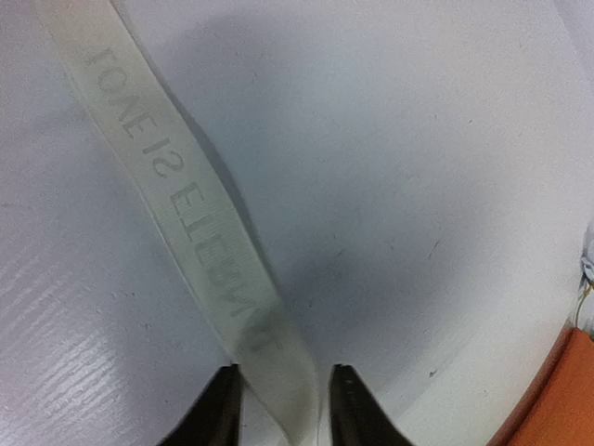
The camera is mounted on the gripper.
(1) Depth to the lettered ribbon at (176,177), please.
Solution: Roughly 0.09 metres
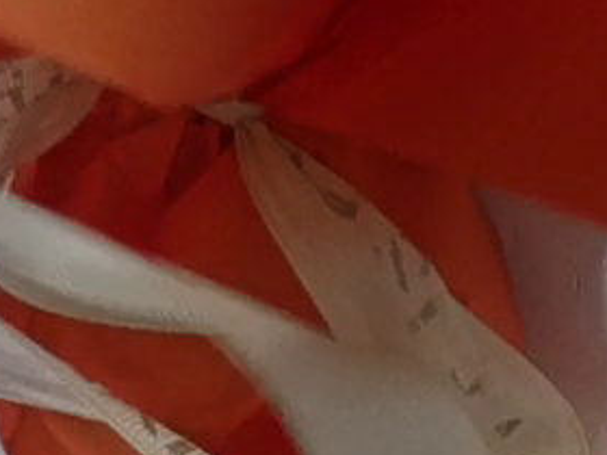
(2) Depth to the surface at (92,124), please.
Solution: Roughly 0.10 metres
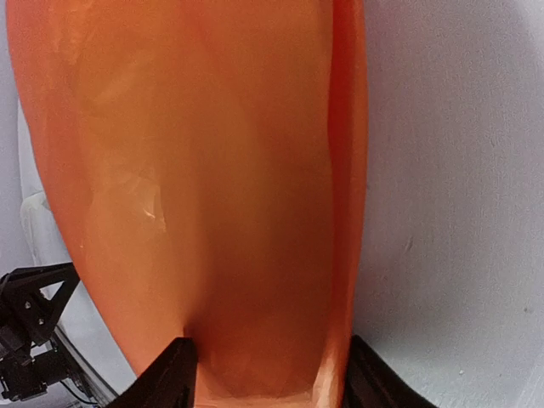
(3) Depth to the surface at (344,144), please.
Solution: Roughly 0.08 metres
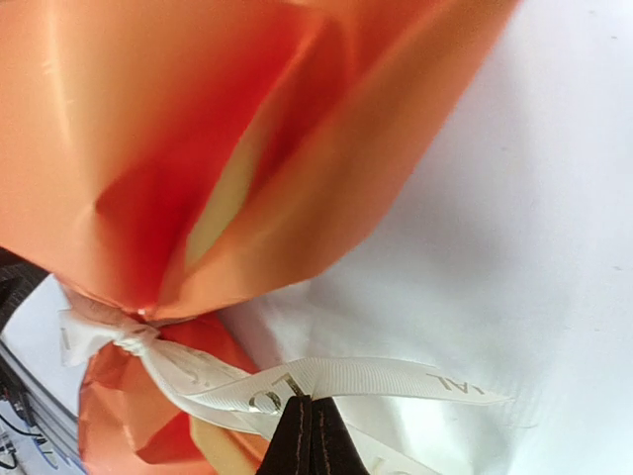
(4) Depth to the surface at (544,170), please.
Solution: Roughly 0.10 metres
